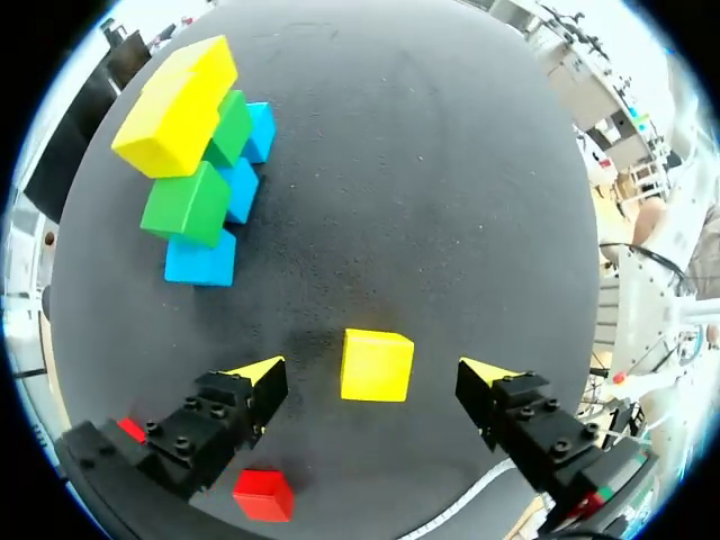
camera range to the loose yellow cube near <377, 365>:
0.10 metres
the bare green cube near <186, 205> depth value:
0.07 metres
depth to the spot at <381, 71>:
0.15 metres
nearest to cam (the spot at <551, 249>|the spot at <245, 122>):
the spot at <245, 122>
